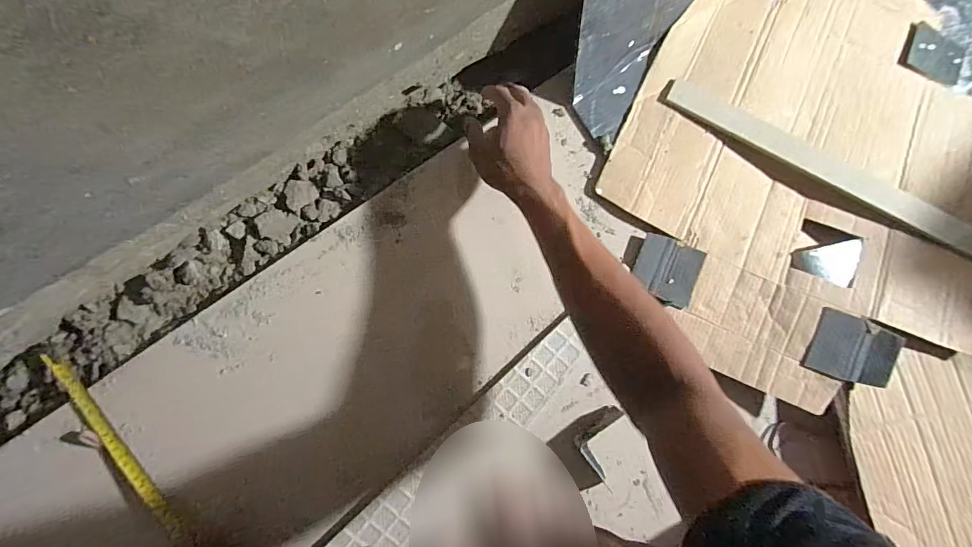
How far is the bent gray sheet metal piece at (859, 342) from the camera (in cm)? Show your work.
Opposite edges: (814, 334), (894, 367)
True size ≈ 11.3 cm
Apparent size = √((894 - 814)² + (367 - 334)²) = 87 px
Focal length ≈ 430 px
Distance from the camera = focal length × true size / apparent size = 430 × 11.3 / 87 = 55.9 cm
